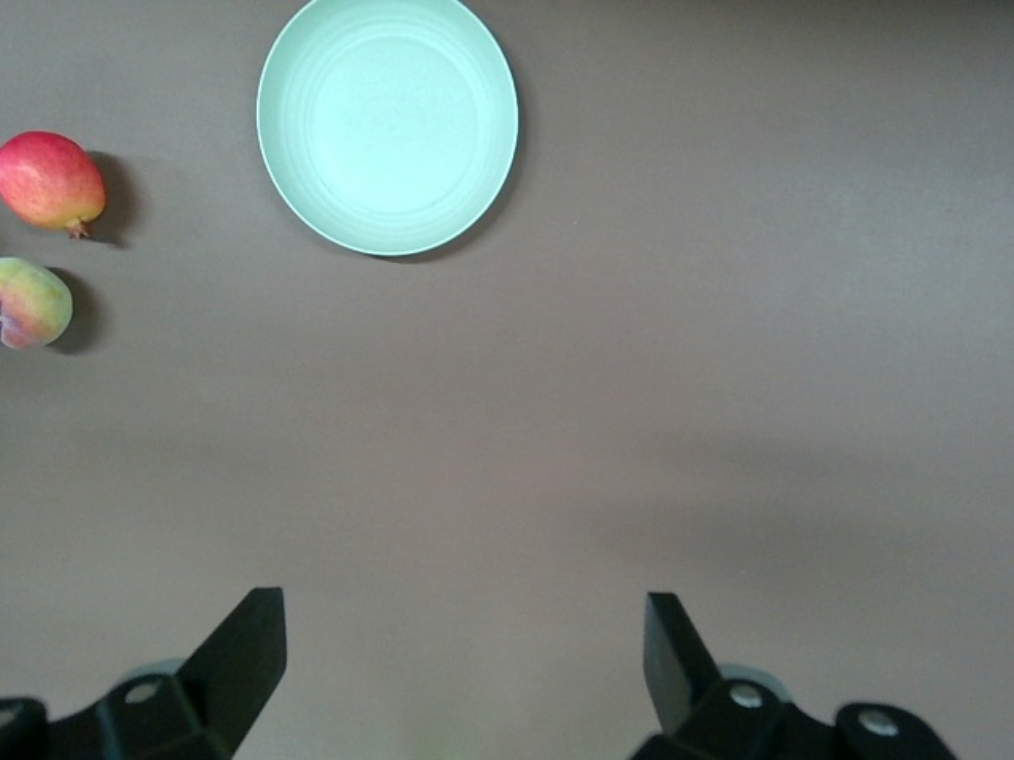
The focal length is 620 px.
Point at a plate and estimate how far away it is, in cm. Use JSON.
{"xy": [388, 98], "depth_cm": 54.3}
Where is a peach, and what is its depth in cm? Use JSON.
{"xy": [37, 304], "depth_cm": 54.0}
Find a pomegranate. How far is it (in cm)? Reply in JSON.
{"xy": [51, 181], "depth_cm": 50.9}
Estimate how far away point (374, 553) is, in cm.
62.2
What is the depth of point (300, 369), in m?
0.593
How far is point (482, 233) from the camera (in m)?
0.564
